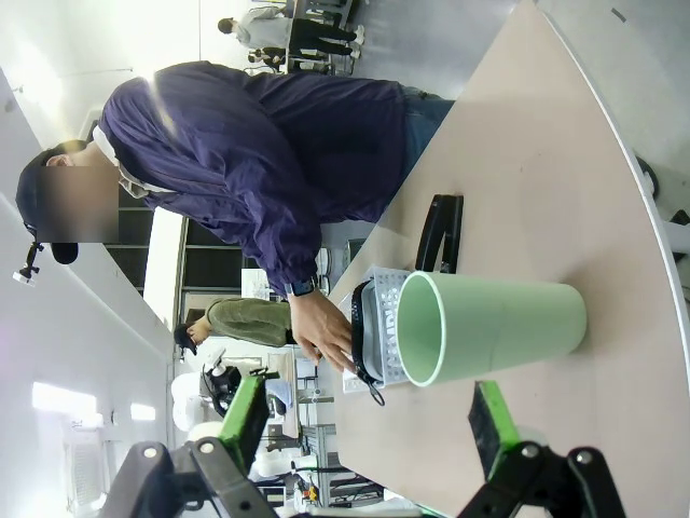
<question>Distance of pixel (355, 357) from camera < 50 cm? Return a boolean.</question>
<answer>false</answer>
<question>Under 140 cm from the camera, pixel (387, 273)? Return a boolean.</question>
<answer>true</answer>
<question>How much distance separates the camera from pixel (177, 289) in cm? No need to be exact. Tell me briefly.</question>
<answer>About 508 cm.</answer>
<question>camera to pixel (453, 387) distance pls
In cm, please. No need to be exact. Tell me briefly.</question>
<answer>Looks like 53 cm.</answer>
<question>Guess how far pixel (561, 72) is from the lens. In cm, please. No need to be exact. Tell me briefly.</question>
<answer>The camera is 31 cm from pixel (561, 72).</answer>
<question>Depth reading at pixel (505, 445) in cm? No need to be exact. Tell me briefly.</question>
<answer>Approximately 10 cm.</answer>
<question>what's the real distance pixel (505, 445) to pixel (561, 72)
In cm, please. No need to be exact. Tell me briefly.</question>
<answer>approx 37 cm</answer>
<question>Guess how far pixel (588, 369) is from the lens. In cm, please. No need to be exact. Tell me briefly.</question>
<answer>Roughly 29 cm.</answer>
